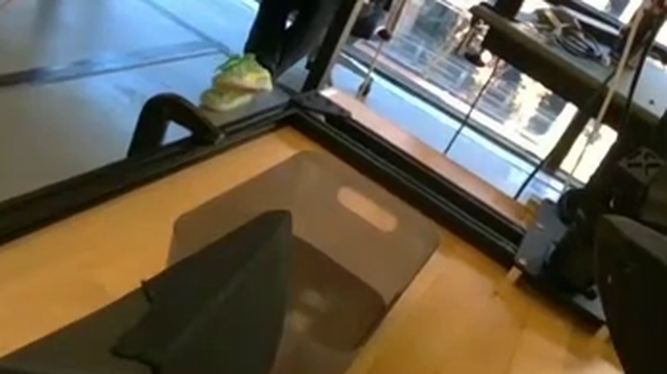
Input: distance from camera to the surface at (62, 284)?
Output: Roughly 43.8 cm.
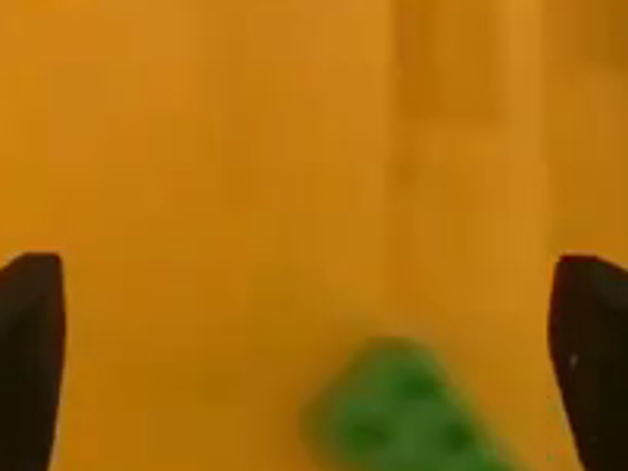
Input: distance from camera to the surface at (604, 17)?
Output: Roughly 32.1 cm.
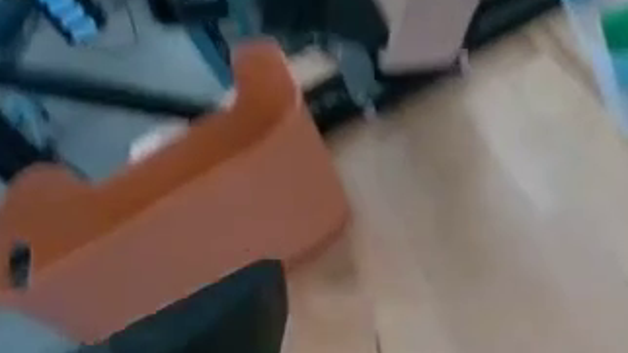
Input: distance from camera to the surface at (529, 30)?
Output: Roughly 60.5 cm.
